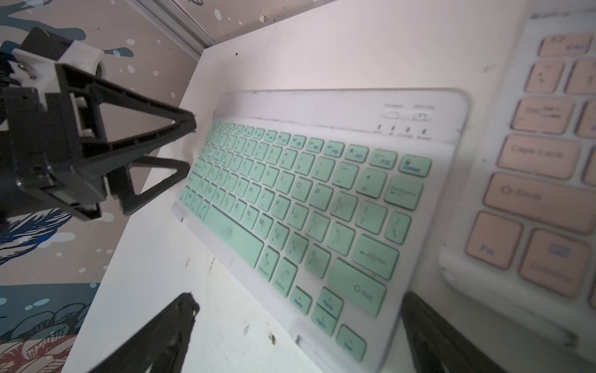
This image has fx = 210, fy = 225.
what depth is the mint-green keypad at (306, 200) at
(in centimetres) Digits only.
14.6
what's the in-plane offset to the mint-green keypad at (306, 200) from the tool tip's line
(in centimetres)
right by 0.6; up by 1.3
